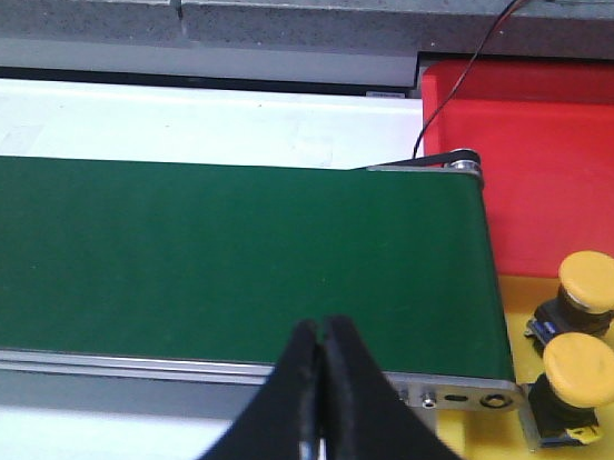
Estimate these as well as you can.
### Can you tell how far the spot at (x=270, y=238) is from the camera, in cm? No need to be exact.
34 centimetres

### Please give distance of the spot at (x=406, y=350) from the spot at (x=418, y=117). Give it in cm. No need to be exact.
30 centimetres

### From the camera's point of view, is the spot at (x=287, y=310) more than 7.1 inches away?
Yes

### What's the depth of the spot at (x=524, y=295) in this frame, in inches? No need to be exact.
14 inches

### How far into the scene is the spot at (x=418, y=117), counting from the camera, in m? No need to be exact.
0.52 metres

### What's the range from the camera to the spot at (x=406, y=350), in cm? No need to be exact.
29 centimetres

